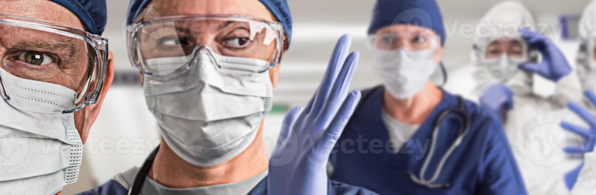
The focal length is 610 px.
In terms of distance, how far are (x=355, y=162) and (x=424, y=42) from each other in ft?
1.64

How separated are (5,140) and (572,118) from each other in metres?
2.94

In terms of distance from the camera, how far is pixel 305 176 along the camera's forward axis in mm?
1157

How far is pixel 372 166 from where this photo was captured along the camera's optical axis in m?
2.16

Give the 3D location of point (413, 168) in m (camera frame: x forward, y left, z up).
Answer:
(2.15, -0.41, -0.25)

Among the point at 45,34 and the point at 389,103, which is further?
the point at 389,103

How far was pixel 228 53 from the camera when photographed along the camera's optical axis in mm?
1332

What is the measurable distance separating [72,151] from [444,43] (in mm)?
1616

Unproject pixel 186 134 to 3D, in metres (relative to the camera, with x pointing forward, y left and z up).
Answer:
(1.34, 0.24, -0.08)

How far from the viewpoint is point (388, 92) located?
2.27m

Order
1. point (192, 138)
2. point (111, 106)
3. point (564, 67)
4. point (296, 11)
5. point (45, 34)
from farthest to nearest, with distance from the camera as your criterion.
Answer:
point (564, 67)
point (296, 11)
point (111, 106)
point (192, 138)
point (45, 34)

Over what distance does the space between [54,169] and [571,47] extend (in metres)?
3.40

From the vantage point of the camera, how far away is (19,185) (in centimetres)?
100

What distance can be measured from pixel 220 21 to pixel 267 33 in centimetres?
11

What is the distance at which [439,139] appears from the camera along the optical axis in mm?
2191

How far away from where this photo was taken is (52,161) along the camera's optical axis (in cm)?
104

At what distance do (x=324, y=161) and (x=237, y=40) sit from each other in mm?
354

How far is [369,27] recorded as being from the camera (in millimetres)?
2289

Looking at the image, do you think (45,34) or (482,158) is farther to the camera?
(482,158)

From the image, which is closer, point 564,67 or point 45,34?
point 45,34

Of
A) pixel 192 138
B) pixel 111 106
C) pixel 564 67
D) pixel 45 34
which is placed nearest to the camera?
pixel 45 34

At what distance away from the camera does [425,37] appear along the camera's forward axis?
2190 millimetres

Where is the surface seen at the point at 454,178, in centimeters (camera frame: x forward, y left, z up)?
(214, -55, -28)
